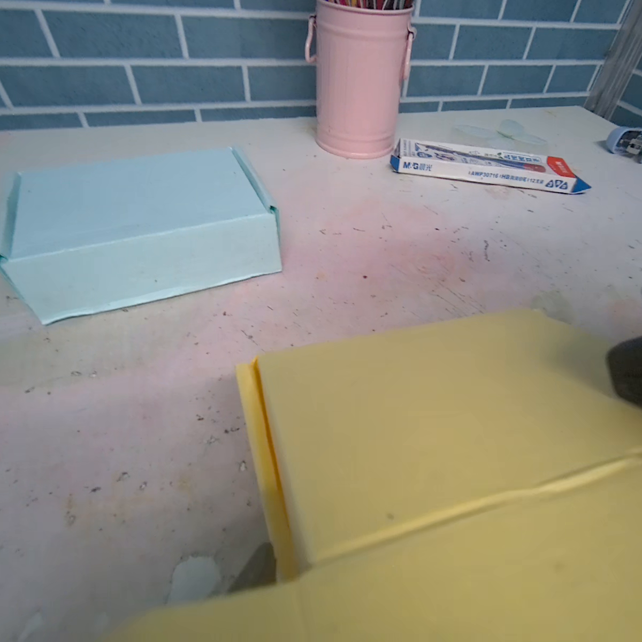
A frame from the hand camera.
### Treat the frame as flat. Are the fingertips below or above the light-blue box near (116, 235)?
Below.

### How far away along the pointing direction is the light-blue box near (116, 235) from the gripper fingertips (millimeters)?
159 mm.

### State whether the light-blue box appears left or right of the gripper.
Left.

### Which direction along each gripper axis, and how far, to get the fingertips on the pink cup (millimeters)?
16 mm to the right / 177 mm up / 348 mm forward.

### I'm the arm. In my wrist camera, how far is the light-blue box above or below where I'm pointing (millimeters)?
49 mm up.

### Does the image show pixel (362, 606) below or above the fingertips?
Below.

